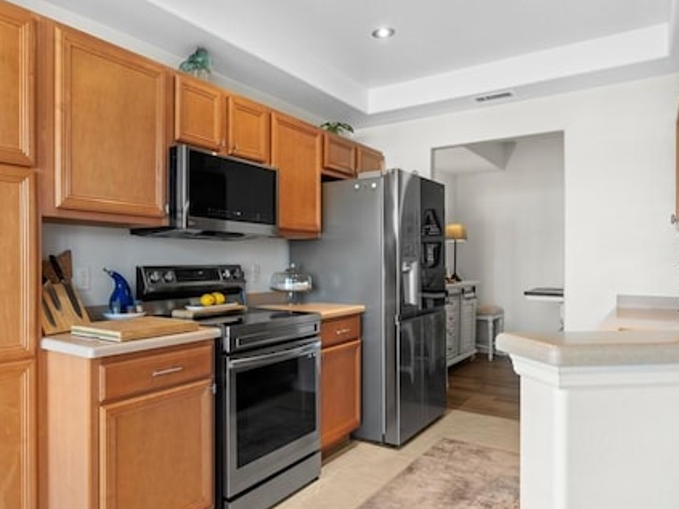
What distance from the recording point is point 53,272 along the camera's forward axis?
216 centimetres

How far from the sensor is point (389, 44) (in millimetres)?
3451

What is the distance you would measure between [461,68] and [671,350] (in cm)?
329

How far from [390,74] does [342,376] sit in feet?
7.67

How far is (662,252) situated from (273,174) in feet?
8.70

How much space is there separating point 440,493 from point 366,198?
6.08 ft

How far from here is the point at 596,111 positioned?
3.88 meters

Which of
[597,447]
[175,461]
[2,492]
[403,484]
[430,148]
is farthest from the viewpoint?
[430,148]

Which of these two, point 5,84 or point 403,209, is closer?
point 5,84

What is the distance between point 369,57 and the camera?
12.0ft

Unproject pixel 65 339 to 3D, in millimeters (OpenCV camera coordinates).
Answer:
(-1074, 333, 1835)

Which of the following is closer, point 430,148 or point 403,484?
point 403,484

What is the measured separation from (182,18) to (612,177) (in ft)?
10.1

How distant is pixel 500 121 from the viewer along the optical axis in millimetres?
4203

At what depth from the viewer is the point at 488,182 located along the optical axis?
7.22 m

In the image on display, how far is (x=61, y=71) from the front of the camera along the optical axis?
193cm

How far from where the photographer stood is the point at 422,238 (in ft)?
12.2

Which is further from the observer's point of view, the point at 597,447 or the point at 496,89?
the point at 496,89

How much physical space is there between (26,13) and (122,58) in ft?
1.41

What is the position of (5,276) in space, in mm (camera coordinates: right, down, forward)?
(-1239, 83, 1719)

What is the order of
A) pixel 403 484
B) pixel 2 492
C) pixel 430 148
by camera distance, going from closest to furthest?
pixel 2 492, pixel 403 484, pixel 430 148

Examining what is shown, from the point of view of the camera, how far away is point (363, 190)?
351 centimetres

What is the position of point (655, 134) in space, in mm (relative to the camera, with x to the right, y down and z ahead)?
(2090, -803, 3712)
